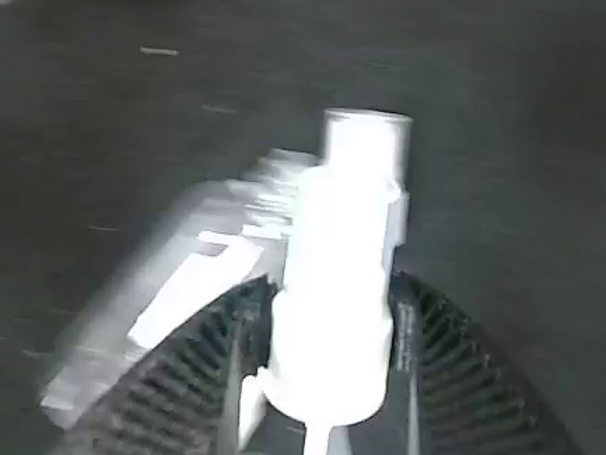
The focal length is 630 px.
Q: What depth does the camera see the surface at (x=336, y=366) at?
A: 0.125 m
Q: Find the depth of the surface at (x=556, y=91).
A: 0.184 m
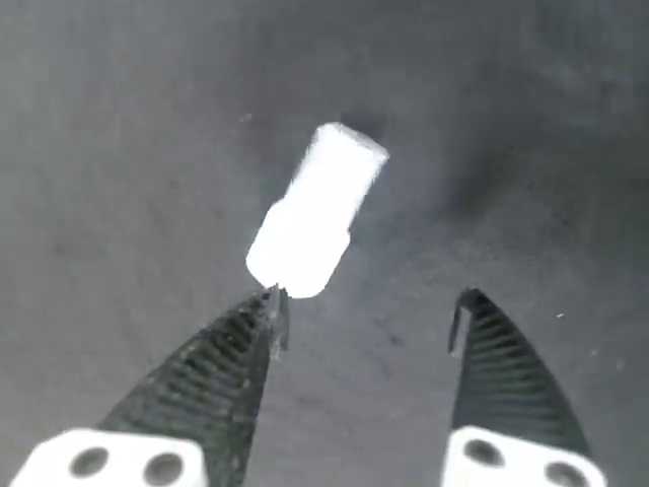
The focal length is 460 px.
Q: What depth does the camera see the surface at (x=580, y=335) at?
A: 0.157 m
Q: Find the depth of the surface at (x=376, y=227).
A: 0.138 m
